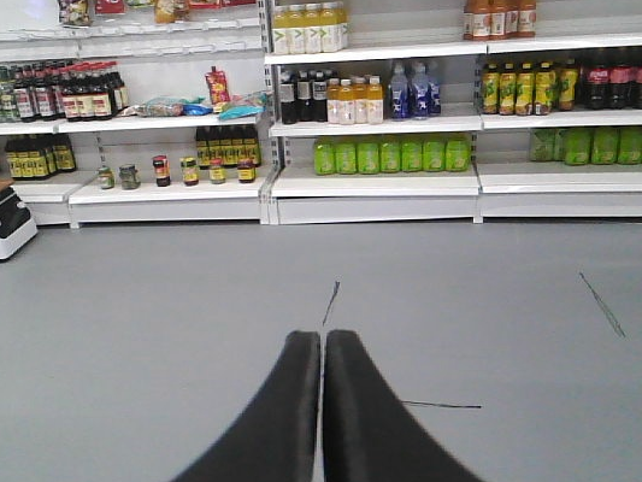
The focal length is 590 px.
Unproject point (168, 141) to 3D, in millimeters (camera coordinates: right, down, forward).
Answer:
(-756, -491, 2935)

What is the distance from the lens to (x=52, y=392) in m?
1.637

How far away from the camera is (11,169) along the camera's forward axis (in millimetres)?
2901

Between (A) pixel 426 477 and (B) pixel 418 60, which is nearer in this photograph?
(A) pixel 426 477

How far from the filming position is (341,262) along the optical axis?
224.7 cm

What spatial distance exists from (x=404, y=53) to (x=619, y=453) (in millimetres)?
1623

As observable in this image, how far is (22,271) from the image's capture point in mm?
2363

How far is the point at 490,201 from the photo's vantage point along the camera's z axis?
8.076 feet

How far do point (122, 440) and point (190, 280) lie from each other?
2.680 feet

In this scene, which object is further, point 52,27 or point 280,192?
point 52,27

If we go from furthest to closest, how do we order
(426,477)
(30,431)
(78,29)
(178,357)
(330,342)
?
1. (78,29)
2. (178,357)
3. (30,431)
4. (330,342)
5. (426,477)

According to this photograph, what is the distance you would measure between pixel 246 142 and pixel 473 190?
105.5cm

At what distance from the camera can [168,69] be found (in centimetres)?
281.0

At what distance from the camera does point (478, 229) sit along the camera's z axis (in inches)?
95.99

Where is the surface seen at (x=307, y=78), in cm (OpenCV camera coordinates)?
(-5.7, -69.3, 253.0)

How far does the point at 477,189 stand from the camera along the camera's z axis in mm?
2448

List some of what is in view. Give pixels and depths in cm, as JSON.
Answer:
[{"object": "grey floor", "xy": [121, 318], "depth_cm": 197.2}]

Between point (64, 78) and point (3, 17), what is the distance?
1.725ft
